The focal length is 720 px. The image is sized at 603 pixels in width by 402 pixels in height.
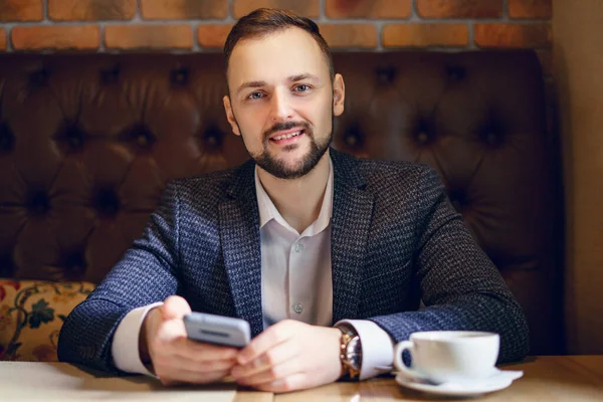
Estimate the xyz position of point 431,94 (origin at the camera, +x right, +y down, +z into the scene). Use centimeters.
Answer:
(25, -21, 141)

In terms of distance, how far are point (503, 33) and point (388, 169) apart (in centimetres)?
56

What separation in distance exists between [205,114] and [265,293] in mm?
428

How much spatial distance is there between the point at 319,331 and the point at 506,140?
731 millimetres

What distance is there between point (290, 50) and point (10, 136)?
654mm

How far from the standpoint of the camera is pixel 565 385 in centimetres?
78

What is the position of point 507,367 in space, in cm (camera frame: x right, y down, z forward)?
(25, 21, 89)

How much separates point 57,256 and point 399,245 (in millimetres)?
699

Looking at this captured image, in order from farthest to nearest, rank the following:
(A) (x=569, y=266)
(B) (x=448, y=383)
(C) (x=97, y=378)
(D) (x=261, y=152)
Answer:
(A) (x=569, y=266) → (D) (x=261, y=152) → (C) (x=97, y=378) → (B) (x=448, y=383)

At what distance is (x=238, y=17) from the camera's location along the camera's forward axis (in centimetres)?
157

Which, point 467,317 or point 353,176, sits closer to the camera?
point 467,317

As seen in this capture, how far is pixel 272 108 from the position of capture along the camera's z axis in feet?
3.64

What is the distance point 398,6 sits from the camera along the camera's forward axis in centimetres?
157

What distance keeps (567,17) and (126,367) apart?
1.09 meters

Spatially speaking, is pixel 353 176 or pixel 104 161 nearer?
pixel 353 176

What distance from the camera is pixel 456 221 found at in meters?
1.15

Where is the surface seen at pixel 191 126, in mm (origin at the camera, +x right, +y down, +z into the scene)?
(-218, -148, 1428)

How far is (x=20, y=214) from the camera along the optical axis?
56.2 inches

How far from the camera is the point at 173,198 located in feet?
3.97

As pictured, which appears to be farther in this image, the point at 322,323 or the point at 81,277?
the point at 81,277

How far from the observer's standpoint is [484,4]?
157 cm

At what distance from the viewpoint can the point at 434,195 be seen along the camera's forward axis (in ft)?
3.82

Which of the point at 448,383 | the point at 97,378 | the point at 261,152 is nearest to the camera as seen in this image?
the point at 448,383
